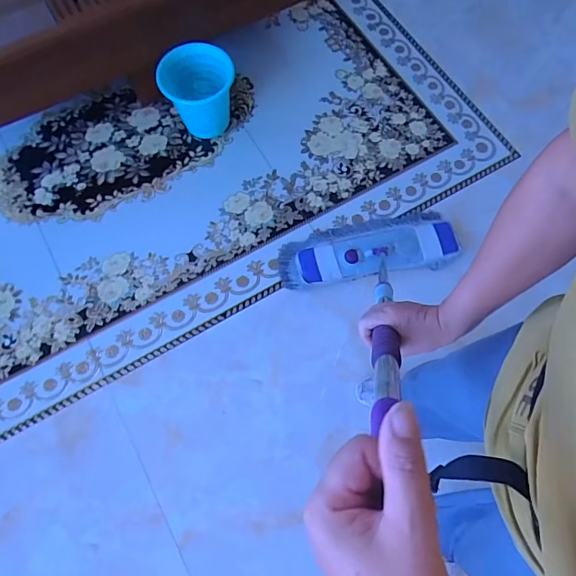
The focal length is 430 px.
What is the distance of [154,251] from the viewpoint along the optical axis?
141.0cm

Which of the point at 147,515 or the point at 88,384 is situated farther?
the point at 88,384

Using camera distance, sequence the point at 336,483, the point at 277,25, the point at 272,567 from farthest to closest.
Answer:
the point at 277,25
the point at 272,567
the point at 336,483

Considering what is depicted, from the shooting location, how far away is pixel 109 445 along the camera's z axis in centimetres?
119.2

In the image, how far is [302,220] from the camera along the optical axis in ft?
4.73

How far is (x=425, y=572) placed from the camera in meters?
0.19

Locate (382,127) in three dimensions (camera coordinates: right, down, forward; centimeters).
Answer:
(33.9, -57.9, 154.0)

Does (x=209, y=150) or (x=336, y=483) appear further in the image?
(x=209, y=150)

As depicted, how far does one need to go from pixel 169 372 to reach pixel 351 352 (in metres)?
0.54

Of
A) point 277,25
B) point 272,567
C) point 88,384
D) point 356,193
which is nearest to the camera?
point 272,567

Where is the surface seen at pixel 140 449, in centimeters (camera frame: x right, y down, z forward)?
(-41.0, 45.0, 119.2)

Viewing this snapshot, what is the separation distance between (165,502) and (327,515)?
1092 millimetres

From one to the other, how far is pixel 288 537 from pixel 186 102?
1.33 m

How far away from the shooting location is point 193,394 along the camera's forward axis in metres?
1.23

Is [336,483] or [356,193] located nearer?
[336,483]

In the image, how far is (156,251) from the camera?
141.1cm

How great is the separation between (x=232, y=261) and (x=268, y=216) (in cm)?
20.2

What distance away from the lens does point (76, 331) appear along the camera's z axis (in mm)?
1316

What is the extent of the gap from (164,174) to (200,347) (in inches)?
25.69

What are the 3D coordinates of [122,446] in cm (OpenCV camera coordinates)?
(-46.4, 44.3, 119.4)

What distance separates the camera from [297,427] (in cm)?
122.6

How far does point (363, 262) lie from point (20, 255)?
1.12 meters

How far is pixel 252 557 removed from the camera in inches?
43.95
